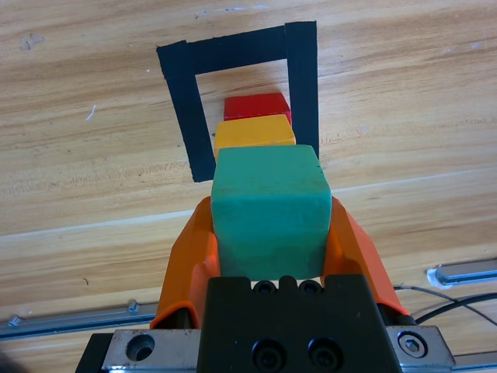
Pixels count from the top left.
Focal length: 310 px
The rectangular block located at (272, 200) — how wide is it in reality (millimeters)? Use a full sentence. The real-world width of the rectangular block located at (272, 200) is close to 40 millimeters.
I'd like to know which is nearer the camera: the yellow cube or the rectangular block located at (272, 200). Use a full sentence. Comparing how far the yellow cube and the rectangular block located at (272, 200) are from the camera, the nearer is the rectangular block.
